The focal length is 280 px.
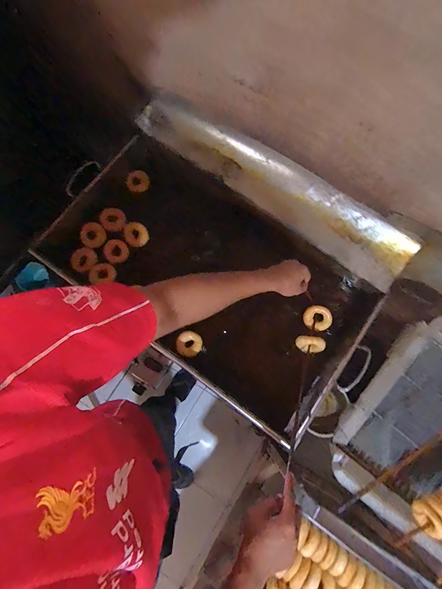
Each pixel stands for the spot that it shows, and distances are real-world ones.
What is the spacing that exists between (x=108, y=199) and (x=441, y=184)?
0.82m

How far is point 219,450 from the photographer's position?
1.39 m

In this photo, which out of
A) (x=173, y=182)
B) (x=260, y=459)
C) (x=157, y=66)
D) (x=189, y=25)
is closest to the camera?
(x=189, y=25)

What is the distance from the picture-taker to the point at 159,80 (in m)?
0.72

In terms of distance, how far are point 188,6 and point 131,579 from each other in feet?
3.25

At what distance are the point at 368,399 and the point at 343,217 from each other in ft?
1.52

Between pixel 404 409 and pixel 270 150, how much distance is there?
0.78 metres

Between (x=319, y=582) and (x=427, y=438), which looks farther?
(x=427, y=438)

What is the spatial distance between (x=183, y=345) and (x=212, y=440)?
0.89 meters

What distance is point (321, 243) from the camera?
2.548 feet

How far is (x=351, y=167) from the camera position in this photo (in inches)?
24.69

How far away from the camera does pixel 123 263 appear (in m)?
0.84

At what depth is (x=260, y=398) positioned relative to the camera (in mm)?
778

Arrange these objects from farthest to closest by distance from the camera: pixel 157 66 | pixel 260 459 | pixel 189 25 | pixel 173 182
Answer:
pixel 260 459
pixel 173 182
pixel 157 66
pixel 189 25

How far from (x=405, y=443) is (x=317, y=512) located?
298 mm

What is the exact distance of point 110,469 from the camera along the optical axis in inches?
12.09

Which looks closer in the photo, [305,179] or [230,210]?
[305,179]

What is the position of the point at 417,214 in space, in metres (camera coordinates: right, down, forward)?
(0.449, -0.183, 0.633)

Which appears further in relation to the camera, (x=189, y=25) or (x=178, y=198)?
(x=178, y=198)

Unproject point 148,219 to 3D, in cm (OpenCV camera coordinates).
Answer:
(-23.3, -24.1, 89.3)

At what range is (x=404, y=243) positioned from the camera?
70.1 centimetres

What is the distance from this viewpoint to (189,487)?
1.34 metres

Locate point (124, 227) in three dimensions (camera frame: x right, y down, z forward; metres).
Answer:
(-0.281, -0.194, 0.805)
